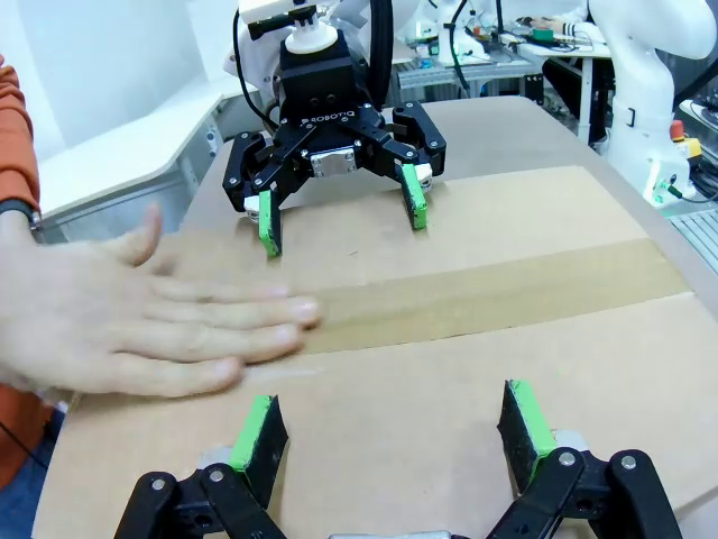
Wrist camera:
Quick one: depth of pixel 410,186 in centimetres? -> The range from the camera to pixel 410,186 is 24.7 centimetres.
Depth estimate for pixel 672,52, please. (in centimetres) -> The range from the camera to pixel 672,52 is 41.8 centimetres.
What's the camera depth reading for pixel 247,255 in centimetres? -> Pixel 247,255 sits 26.0 centimetres from the camera.
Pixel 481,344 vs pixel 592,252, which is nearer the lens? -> Checking pixel 481,344 against pixel 592,252, the one with less depth is pixel 481,344.
